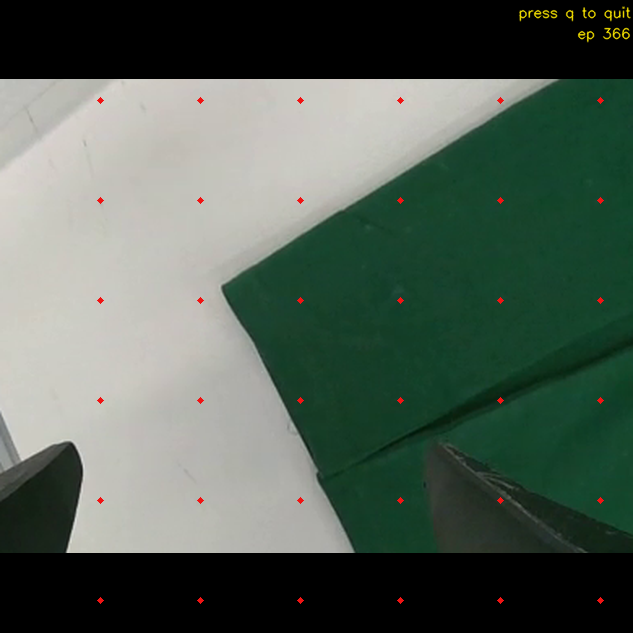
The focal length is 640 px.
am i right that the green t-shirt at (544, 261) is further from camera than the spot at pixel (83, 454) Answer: No
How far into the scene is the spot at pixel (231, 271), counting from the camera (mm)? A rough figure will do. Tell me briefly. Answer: Approximately 372 mm.
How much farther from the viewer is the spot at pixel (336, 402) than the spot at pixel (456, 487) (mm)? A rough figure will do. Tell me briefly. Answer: Something like 223 mm.
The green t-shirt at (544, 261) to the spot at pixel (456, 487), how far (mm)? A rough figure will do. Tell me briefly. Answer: About 219 mm, straight-line.
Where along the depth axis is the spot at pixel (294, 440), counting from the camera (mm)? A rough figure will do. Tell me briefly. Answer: The spot at pixel (294, 440) sits about 360 mm away.
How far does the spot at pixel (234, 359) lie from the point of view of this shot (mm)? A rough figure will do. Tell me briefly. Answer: It's about 371 mm away.
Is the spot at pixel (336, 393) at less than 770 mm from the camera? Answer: Yes
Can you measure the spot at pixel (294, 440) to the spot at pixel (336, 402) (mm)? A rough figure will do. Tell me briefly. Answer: Best guess: 35 mm.
